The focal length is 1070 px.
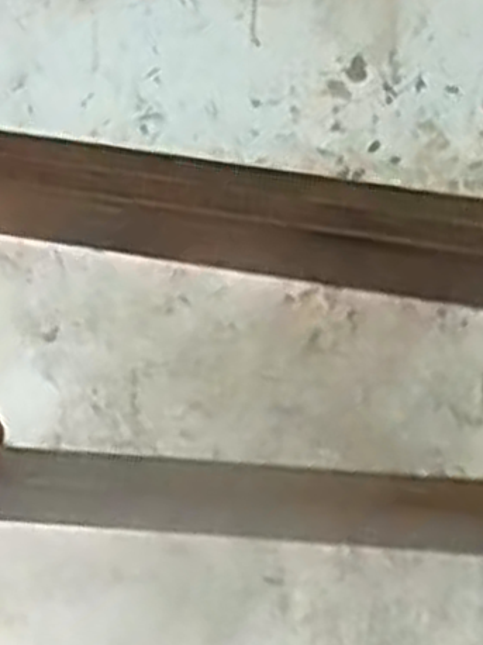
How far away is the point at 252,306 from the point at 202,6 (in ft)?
0.646

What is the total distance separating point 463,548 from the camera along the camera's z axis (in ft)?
1.525

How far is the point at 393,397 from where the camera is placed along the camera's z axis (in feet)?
1.615

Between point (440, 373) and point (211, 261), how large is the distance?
11.3cm

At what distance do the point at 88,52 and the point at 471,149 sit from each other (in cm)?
21.0

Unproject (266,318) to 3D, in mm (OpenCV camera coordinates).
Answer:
(11, -2, 508)

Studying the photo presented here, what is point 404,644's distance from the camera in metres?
0.443

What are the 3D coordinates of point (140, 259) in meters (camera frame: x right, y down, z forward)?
(-0.049, -0.030, 0.513)

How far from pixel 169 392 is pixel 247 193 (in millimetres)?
95

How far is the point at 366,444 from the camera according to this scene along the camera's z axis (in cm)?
47.9

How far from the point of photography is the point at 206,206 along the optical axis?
47.2 cm

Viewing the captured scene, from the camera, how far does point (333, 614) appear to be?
0.446 meters

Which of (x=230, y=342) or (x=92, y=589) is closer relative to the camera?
(x=92, y=589)

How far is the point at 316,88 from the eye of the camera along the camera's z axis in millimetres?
576

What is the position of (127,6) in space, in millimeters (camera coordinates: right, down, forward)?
(-64, -181, 595)

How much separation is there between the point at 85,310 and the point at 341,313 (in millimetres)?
119

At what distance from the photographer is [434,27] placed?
60.6cm

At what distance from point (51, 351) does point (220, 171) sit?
112mm

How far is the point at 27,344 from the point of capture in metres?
0.488
